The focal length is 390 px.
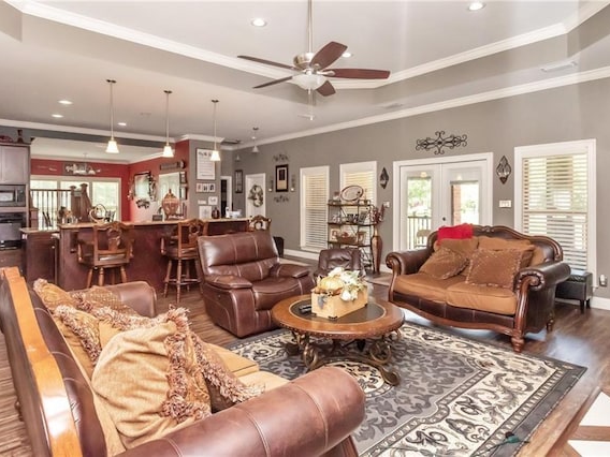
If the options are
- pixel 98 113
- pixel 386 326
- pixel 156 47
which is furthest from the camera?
pixel 98 113

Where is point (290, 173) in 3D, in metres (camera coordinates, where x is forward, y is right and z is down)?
(8.99, -0.34, -1.29)

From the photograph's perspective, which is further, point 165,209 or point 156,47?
point 165,209

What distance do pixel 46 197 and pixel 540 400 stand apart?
43.4 feet

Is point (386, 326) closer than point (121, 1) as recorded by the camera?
Yes

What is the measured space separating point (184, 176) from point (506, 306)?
7.46m

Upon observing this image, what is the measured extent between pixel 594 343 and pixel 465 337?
44.6 inches

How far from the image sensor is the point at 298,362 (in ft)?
10.2

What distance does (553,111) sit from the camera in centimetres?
506

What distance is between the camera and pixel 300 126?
26.1ft

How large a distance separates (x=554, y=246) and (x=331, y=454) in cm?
366

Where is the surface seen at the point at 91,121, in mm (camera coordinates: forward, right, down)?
(7500, -4128, -2070)

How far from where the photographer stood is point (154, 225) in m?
5.58

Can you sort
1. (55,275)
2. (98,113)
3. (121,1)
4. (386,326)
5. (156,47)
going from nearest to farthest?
(386,326) → (121,1) → (156,47) → (55,275) → (98,113)

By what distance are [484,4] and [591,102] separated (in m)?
2.22

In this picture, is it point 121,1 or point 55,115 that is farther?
point 55,115

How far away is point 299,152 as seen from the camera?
28.7 ft

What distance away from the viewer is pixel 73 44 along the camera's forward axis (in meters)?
3.98

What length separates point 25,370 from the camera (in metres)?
1.11

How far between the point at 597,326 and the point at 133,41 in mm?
5848

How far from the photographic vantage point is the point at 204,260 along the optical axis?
13.2ft

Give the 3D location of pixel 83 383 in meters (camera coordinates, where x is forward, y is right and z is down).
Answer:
(0.95, -0.55, 0.38)

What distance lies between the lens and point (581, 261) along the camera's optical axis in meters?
4.91
